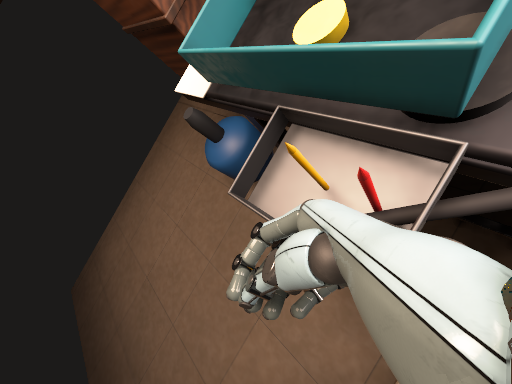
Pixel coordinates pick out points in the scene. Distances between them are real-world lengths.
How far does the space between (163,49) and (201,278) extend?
1344 mm

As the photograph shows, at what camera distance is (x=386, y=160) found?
0.30 metres

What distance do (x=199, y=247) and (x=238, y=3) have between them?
4.577 ft

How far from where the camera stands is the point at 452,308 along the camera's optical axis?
4.7cm

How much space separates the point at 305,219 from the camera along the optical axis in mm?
131

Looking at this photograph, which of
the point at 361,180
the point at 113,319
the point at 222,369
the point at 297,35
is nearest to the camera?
the point at 361,180

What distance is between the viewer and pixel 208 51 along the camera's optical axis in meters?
0.40

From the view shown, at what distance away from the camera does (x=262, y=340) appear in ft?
3.63

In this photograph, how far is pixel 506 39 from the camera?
0.761 feet

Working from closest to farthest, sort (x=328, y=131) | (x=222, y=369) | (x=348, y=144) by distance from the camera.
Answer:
1. (x=348, y=144)
2. (x=328, y=131)
3. (x=222, y=369)

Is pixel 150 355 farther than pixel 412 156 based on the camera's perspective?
Yes

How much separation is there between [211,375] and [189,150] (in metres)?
1.68

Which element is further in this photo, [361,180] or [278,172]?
[278,172]

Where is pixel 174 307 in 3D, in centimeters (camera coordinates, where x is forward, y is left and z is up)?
(151.3, 57.4, -81.3)

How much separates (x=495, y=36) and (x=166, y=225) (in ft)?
6.51

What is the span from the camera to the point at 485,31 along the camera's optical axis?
0.532 ft

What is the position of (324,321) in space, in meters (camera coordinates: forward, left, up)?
(0.979, -0.312, -0.590)

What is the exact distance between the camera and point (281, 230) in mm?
170

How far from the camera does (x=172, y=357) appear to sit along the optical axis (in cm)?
138.9

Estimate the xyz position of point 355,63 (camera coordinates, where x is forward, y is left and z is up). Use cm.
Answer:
(24.0, -11.1, 14.4)

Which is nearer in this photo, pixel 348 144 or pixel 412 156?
pixel 412 156

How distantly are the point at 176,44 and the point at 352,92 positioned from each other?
2.987ft

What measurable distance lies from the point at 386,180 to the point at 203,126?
3.237 feet
